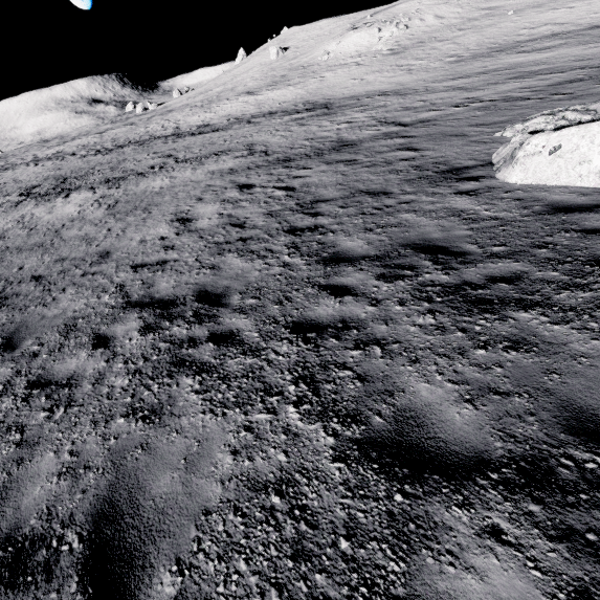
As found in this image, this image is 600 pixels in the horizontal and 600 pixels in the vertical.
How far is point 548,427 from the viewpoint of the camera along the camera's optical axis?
2805 mm

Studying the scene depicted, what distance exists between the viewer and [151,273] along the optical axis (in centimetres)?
788

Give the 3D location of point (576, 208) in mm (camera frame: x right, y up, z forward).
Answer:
(4903, 1636, 6087)

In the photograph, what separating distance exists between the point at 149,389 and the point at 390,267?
411 cm

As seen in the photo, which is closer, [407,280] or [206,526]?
[206,526]

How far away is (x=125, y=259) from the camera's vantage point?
30.1 ft

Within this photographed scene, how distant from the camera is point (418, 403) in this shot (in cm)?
326

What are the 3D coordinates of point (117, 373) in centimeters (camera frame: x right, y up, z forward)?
(-263, -104, 477)

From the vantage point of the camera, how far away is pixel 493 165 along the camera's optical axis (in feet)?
30.1

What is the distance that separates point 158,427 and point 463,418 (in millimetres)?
3089

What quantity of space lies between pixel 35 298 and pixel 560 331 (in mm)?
10416

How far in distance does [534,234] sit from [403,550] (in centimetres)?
535

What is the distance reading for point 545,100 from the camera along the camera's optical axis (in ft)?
46.8

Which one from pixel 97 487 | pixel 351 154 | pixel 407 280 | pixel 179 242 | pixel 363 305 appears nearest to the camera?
pixel 97 487

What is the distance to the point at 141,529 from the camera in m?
2.79

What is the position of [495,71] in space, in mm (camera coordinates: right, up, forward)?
(13652, 16008, 23356)

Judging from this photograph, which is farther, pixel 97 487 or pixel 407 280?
pixel 407 280

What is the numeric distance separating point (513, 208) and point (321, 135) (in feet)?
44.9

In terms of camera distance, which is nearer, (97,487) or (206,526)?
(206,526)

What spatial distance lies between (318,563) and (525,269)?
4481 mm

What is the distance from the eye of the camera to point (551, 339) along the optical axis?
11.8ft

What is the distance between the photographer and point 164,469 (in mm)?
3229

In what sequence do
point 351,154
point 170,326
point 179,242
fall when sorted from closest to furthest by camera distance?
point 170,326 < point 179,242 < point 351,154
